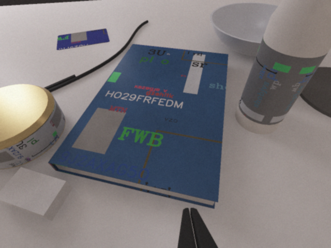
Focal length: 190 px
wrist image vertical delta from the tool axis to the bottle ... 0.069 metres up
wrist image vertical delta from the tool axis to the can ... 0.021 metres up
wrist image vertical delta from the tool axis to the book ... 0.014 metres up
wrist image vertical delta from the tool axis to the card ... 0.128 metres up
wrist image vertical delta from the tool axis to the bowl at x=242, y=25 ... 0.151 metres up
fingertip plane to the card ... 0.287 metres
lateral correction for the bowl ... right
